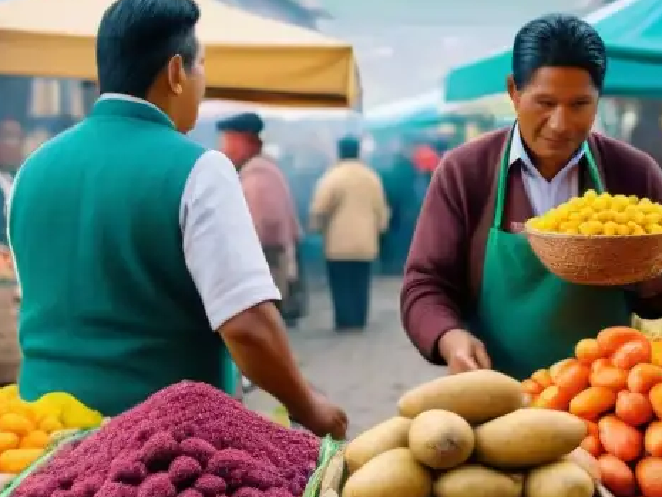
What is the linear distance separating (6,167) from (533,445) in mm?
7695

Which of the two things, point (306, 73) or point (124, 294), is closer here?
point (124, 294)

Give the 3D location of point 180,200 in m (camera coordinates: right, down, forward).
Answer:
(-0.36, -0.12, 3.03)

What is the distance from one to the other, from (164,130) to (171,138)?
0.13 ft

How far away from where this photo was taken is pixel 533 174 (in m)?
3.65

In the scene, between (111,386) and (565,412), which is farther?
(111,386)

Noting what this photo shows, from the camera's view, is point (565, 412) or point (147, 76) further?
point (147, 76)

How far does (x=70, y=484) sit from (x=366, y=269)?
38.7 ft

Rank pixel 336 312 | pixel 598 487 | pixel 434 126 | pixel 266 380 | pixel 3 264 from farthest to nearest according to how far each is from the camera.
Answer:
pixel 434 126 → pixel 336 312 → pixel 3 264 → pixel 266 380 → pixel 598 487

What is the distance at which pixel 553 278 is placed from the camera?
3533 millimetres

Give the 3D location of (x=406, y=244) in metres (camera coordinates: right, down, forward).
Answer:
(1.27, -0.07, 20.94)

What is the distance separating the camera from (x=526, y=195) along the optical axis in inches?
144

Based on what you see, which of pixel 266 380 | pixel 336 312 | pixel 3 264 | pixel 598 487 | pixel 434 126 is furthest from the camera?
pixel 434 126

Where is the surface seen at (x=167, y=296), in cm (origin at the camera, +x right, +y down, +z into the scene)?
(-40, 12, 314)

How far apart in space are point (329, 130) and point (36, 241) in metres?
39.2

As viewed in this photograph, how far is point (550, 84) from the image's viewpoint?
3.34 m

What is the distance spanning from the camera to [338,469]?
8.20ft

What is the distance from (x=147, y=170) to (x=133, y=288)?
11.6 inches

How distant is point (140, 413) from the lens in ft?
8.13

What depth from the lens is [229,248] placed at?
2994 millimetres

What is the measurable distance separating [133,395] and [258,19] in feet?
21.2

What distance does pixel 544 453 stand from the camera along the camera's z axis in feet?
7.53

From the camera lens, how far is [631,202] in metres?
3.13
